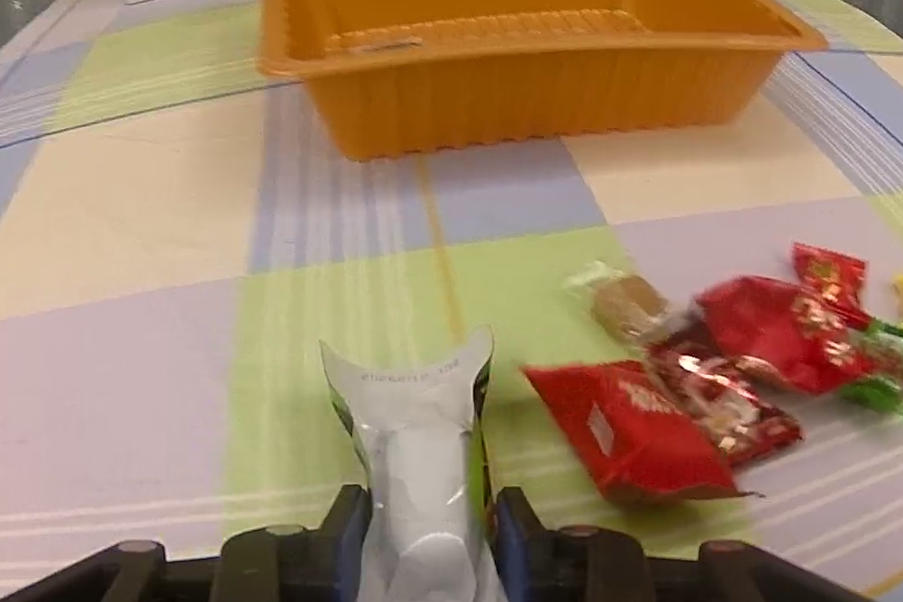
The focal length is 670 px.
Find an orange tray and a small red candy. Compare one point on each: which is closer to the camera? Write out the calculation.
Orange tray: at (486, 54), depth: about 25.4 cm
Small red candy: at (641, 449), depth: about 16.7 cm
Comparison: 16.7 < 25.4
Closer: small red candy
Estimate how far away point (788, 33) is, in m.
0.29
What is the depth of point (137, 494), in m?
0.19
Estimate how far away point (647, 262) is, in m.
0.26
